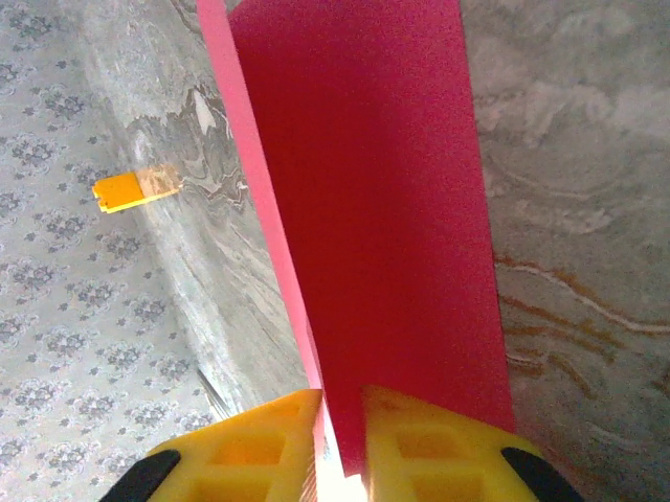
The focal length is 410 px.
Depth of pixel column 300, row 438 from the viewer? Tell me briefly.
Depth: 0.068 meters.
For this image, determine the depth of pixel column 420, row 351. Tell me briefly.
Roughly 0.091 meters.
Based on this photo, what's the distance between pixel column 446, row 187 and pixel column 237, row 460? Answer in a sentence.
My estimate is 0.060 meters.
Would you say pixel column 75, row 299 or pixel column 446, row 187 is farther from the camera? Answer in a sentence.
The more distant is pixel column 75, row 299.
